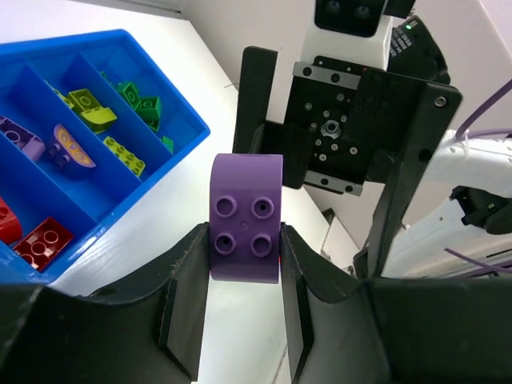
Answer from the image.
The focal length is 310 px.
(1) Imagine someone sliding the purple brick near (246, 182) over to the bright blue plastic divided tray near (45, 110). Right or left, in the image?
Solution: left
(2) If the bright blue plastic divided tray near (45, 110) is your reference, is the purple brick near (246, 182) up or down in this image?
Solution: down
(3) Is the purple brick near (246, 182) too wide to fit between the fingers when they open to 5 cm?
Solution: no
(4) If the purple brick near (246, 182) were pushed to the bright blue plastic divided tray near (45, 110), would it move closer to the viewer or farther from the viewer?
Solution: farther
